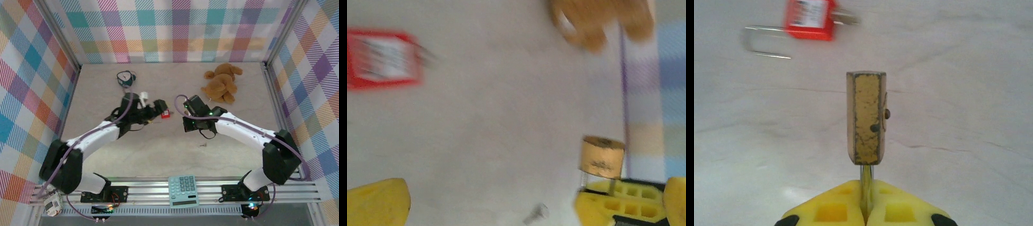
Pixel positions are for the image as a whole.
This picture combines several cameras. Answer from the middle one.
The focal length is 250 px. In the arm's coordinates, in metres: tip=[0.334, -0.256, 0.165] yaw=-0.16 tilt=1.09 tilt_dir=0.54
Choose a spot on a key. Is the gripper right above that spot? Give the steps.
Key: pixel (536, 214)
Spot straight below the gripper: (362, 166)
Error right in the image ≈ 0.209 m
Error up in the image ≈ -0.082 m
Image right, in the arm's axes = (cos(yaw), sin(yaw)) = (cos(-0.16), sin(-0.16)) = (0.987, -0.159)
Image up, in the arm's axes = (-sin(yaw), cos(yaw)) = (0.159, 0.987)
Move = error right * image right + error up * image up = 0.209 * (0.987, -0.159) + (-0.082) * (0.159, 0.987) = (0.193, -0.114) m
Target = tip + move = (0.334, -0.256) + (0.193, -0.114) = (0.527, -0.370) m
Length of the move = sqrt(0.193^2 + (-0.114)^2) = 0.224 m
Lined up (within 0.02 m)? 0.224 >= 0.02, so no
